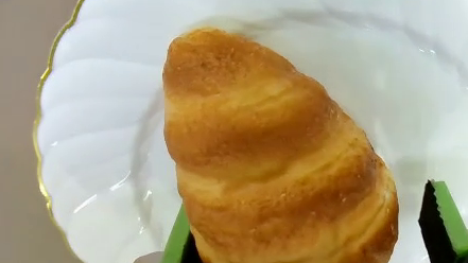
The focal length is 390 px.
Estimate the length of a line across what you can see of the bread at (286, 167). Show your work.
True size ≈ 6.0 cm
Edge pixels: (192, 231), (354, 122)
Size in pixels = √((354 - 192)² + (231 - 122)²) = 195 px
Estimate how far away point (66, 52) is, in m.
0.112
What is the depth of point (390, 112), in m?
0.132
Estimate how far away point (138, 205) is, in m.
0.144
